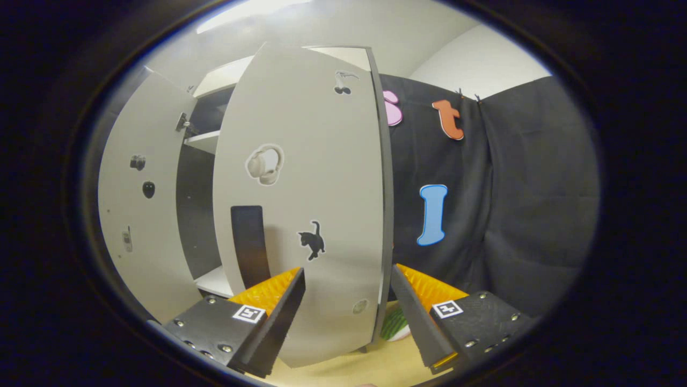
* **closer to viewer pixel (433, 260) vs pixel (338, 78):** Pixel (338, 78)
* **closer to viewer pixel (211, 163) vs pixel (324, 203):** Pixel (324, 203)
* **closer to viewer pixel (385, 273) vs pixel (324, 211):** Pixel (324, 211)
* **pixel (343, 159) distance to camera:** 24.5 cm
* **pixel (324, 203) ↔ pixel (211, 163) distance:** 48.4 cm
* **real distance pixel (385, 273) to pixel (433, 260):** 57.1 cm
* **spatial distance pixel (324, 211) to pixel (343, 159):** 8.9 cm
